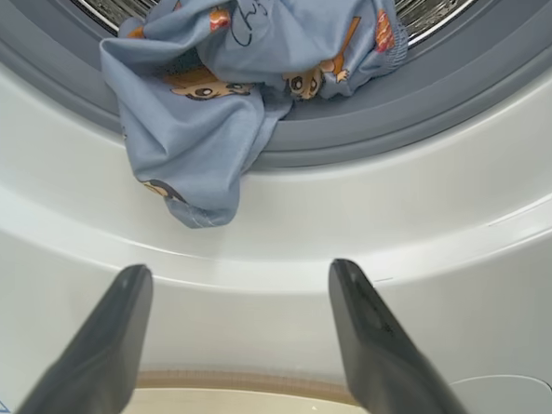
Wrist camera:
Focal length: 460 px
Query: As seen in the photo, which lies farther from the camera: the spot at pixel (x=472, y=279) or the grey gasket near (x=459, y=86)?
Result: the spot at pixel (x=472, y=279)
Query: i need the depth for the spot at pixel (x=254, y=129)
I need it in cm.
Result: 20.6 centimetres
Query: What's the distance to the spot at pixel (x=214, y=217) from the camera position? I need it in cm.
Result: 20.8 centimetres
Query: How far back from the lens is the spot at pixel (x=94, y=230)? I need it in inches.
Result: 9.8 inches
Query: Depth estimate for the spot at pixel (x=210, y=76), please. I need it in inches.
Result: 8.4 inches
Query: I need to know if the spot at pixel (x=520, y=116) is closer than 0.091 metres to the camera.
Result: no
